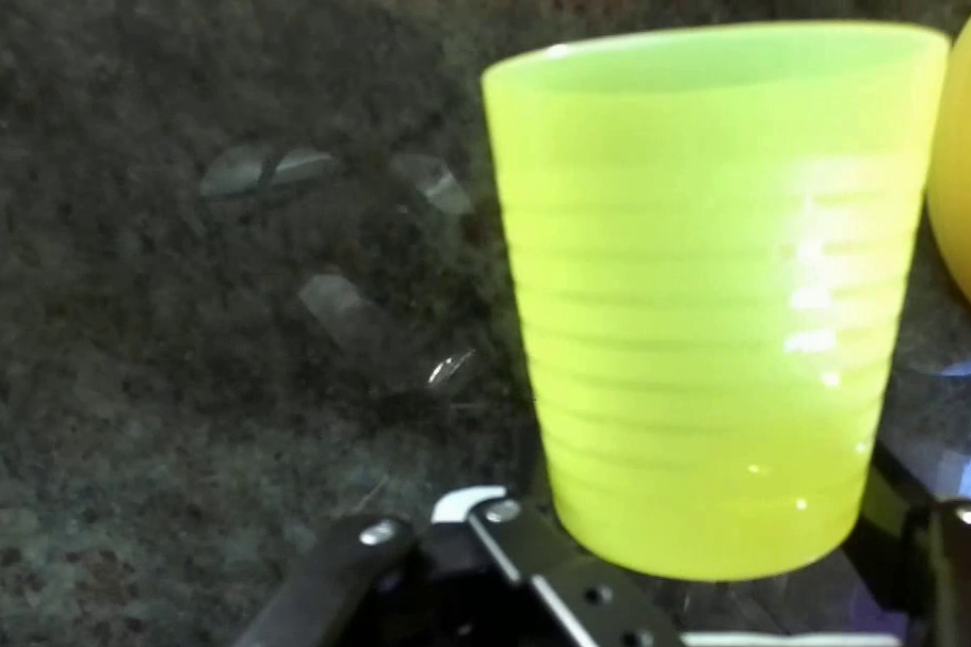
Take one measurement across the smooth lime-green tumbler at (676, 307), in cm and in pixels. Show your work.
Physical span ≈ 5.8 cm
Endpoints: (521, 320), (903, 288)
Apparent span = sqrt((903 - 521)^2 + (320 - 288)^2) = 383 px
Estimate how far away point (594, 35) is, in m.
0.17
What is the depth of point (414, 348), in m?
0.18
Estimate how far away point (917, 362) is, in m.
0.19
